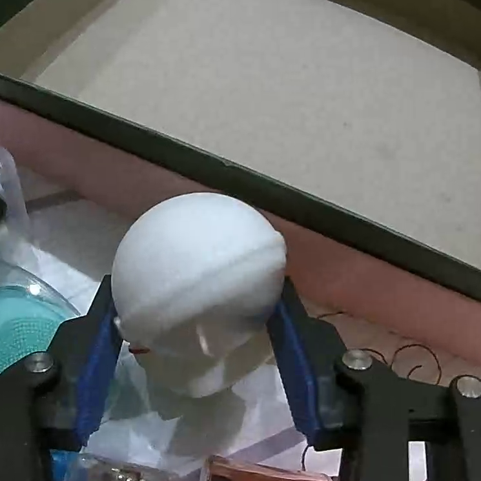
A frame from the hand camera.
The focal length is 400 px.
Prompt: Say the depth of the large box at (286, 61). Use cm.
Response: 20.7

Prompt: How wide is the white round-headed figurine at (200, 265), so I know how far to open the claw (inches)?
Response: 1.6

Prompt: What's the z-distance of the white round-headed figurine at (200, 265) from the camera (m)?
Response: 0.083

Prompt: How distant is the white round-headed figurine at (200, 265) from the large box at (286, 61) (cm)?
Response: 15.9

